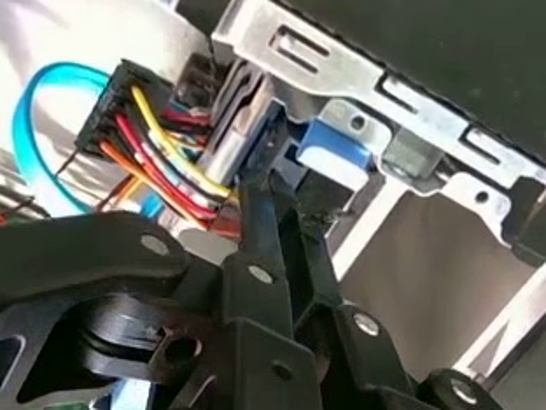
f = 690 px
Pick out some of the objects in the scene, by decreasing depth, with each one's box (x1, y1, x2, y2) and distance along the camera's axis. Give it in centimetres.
metal bracket: [439, 172, 513, 244], 16.6 cm
metal bracket: [318, 98, 394, 152], 15.8 cm
blue plastic latch: [298, 121, 371, 191], 15.7 cm

